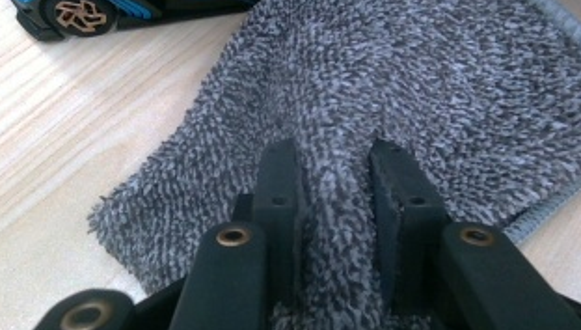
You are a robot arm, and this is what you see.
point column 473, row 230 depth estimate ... 7 cm
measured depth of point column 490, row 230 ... 7 cm
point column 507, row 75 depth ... 12 cm
